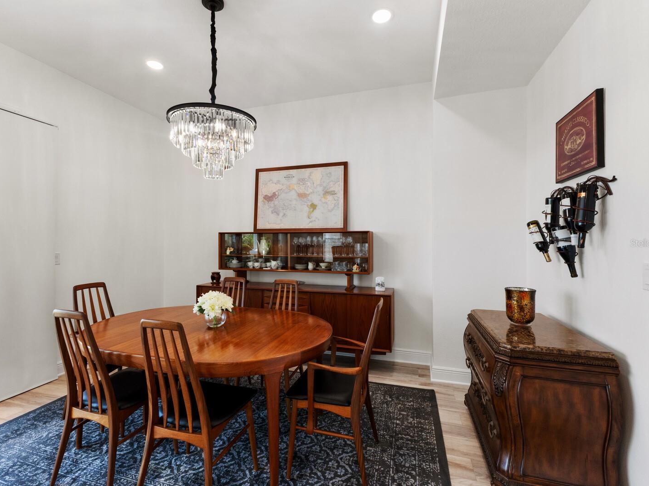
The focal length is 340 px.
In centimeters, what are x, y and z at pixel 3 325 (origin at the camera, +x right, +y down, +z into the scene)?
(-276, 71, 280)

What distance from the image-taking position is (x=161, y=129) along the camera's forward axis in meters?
4.65

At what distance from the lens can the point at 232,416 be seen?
5.78ft

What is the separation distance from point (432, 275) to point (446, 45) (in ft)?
6.56

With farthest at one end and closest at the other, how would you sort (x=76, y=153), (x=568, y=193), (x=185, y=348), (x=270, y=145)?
(x=270, y=145) → (x=76, y=153) → (x=568, y=193) → (x=185, y=348)

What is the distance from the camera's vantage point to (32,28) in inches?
105

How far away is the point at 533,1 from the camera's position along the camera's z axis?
6.52 ft

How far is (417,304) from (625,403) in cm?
211

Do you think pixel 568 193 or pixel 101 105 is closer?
pixel 568 193

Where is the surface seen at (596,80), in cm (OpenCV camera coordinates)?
(150, -90, 196)

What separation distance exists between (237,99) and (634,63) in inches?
142

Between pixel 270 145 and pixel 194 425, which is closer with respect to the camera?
pixel 194 425

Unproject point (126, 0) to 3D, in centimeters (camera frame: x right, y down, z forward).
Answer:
(-141, -173, 236)

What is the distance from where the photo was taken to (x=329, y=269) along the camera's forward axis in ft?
12.6

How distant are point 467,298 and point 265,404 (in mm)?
2037

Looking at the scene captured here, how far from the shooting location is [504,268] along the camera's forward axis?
10.3ft

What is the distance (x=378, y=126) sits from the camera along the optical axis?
3890 mm

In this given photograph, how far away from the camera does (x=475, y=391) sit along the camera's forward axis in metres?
2.49

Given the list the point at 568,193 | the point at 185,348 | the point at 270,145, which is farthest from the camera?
the point at 270,145

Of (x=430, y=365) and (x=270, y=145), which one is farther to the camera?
(x=270, y=145)

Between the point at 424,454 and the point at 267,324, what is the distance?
4.23 feet

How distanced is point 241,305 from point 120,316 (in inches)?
39.4

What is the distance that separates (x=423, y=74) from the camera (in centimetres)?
355
